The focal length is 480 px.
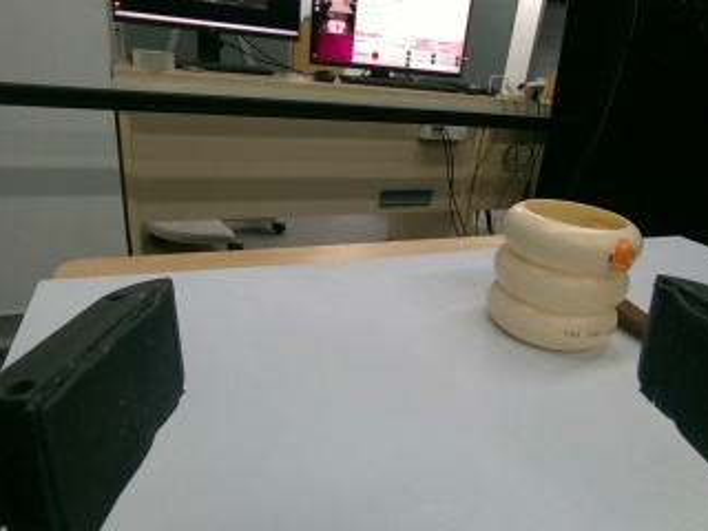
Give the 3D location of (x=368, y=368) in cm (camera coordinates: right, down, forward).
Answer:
(1.0, 7.0, 32.4)

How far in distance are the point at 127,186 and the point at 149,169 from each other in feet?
0.257

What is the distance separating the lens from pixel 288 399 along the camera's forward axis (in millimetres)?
287

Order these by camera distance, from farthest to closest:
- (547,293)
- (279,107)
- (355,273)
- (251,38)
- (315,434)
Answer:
(251,38) → (279,107) → (355,273) → (547,293) → (315,434)

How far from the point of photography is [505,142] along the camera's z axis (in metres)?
1.753

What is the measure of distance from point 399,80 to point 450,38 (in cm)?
26.6

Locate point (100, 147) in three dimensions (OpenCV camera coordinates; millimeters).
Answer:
(-668, -312, 1261)

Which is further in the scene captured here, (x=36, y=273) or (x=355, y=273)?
(x=36, y=273)

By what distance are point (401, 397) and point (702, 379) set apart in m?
0.236

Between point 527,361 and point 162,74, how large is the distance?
4.087 ft

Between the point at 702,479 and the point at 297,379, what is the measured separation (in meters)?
0.234

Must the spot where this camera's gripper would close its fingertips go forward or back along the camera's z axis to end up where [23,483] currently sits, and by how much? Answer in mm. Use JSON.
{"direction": "back", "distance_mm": 58}

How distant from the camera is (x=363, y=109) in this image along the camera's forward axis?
1186 millimetres

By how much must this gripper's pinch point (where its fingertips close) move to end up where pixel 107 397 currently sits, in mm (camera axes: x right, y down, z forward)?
(-46, 12, -46)

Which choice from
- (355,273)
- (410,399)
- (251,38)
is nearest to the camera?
(410,399)

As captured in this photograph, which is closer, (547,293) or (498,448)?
(498,448)

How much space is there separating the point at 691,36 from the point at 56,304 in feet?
5.579

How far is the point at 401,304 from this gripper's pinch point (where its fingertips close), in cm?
30.9

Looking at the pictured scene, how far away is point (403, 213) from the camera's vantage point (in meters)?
1.737

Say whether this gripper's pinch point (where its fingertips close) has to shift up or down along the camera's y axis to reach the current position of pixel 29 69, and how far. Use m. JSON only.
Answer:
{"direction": "up", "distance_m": 0.476}

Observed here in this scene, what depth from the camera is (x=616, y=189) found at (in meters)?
1.548

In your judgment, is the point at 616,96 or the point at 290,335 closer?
the point at 290,335

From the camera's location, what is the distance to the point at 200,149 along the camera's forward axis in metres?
1.384

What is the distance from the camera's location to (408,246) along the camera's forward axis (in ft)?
1.948

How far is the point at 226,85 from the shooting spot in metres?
1.308

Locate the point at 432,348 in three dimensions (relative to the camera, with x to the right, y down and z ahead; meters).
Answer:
(0.058, 0.062, 0.356)

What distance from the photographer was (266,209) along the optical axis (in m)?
1.542
